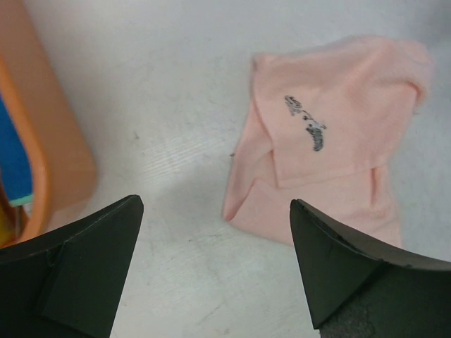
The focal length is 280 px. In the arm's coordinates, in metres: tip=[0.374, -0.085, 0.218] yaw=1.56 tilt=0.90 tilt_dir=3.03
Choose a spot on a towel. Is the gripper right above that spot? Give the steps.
Towel: pixel (331, 141)
Where the gripper would land: (202, 187)
Offset right in the image: about 0.172 m
Offset up in the image: about 0.062 m
Image right, in the arm's axes = (cos(yaw), sin(yaw)) = (cos(1.56), sin(1.56)) = (0.011, 1.000)
Image up, in the arm's axes = (-sin(yaw), cos(yaw)) = (-1.000, 0.011)
Move = offset right * image right + offset up * image up = 0.172 * (0.011, 1.000) + 0.062 * (-1.000, 0.011) = (-0.060, 0.173) m
New position = tip + move = (0.374, -0.085) + (-0.060, 0.173) = (0.314, 0.088) m
Distance to move = sqrt((-0.060)^2 + 0.173^2) = 0.183 m
Lined up (within 0.02 m)? 0.183 >= 0.02, so no
